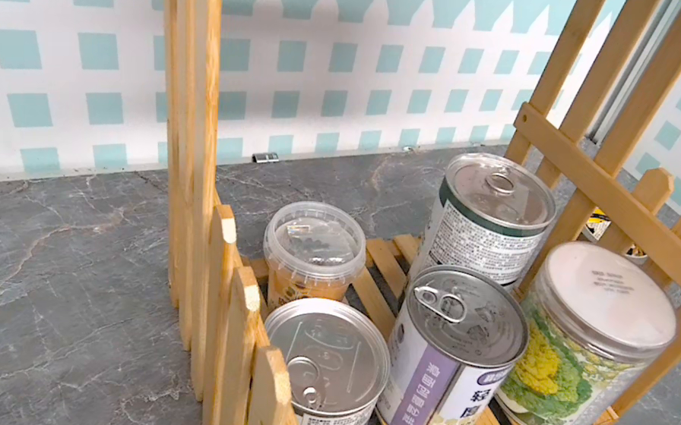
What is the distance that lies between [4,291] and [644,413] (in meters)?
0.50

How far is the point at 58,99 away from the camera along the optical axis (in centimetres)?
46.9

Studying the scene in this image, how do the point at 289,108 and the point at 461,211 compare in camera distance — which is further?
the point at 289,108

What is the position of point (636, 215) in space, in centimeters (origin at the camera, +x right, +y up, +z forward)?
(20.1, -0.4, 34.4)

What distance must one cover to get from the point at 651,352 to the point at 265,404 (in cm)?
23.5

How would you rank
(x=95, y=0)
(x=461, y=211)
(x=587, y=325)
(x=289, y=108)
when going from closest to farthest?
1. (x=587, y=325)
2. (x=461, y=211)
3. (x=95, y=0)
4. (x=289, y=108)

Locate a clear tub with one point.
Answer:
(315,245)

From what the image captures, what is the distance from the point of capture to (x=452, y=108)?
2.289 feet

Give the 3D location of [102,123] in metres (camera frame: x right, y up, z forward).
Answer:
(-0.224, 0.076, 0.498)

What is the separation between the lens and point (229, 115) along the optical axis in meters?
0.56

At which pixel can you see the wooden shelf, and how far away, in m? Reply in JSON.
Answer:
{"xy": [197, 74], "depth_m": 0.212}

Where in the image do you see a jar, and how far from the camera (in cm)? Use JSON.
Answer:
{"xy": [600, 310], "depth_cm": 29.4}

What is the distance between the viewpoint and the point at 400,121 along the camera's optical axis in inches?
26.29

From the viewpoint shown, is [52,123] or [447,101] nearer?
[52,123]

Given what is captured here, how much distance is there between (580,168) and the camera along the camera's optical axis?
0.39 metres

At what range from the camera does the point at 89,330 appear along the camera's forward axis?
13.72 inches

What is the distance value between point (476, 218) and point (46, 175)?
0.41 m

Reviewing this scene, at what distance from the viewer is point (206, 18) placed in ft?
0.63

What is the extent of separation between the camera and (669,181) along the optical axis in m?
0.33
